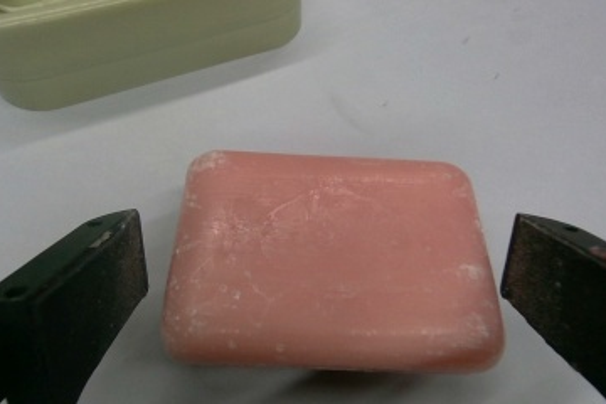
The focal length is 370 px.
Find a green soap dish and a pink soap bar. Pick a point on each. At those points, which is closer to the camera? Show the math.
Green soap dish: pixel (61, 53), depth ~ 11.8 cm
Pink soap bar: pixel (332, 271), depth ~ 8.1 cm
Comparison: 8.1 < 11.8
Closer to the camera: pink soap bar
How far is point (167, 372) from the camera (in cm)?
9.7
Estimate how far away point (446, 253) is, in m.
0.084
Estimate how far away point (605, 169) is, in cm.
13.2
